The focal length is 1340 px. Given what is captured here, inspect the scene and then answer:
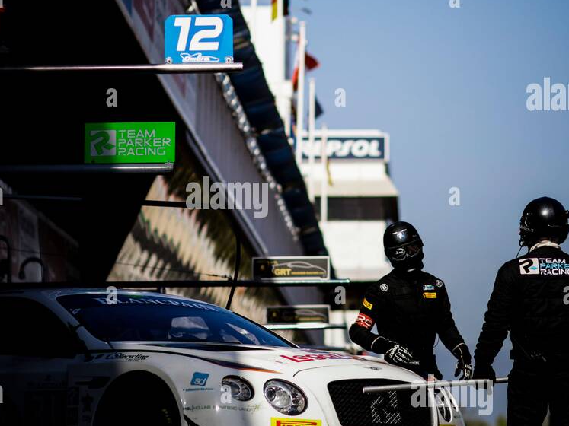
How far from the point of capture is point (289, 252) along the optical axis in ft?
148

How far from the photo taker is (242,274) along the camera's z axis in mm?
38836

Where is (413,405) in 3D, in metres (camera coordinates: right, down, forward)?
(0.81, 1.20, 8.42)

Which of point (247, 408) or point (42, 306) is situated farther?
point (42, 306)

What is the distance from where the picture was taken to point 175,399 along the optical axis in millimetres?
7769

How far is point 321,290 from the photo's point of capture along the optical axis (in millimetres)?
53542

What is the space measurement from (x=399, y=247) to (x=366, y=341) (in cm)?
72

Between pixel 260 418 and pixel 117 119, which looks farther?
pixel 117 119

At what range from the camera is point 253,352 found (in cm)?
836

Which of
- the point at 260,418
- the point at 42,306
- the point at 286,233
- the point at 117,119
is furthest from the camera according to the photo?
the point at 286,233

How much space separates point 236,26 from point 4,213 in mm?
7841

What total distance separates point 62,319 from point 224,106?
2119 cm

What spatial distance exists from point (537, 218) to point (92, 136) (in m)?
7.51

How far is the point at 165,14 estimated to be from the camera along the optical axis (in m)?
22.3

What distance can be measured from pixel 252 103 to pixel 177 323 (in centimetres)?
2455

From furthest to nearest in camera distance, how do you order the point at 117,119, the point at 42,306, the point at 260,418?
the point at 117,119 > the point at 42,306 > the point at 260,418

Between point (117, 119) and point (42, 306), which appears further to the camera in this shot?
point (117, 119)

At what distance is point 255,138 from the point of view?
117 feet

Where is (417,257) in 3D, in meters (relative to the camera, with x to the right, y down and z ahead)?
(0.93, 0.31, 9.47)

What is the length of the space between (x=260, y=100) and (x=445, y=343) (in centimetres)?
2456

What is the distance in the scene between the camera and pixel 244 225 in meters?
35.1

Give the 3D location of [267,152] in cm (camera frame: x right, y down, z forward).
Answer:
(-47, -171, 3786)

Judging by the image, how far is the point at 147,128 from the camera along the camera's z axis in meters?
14.8
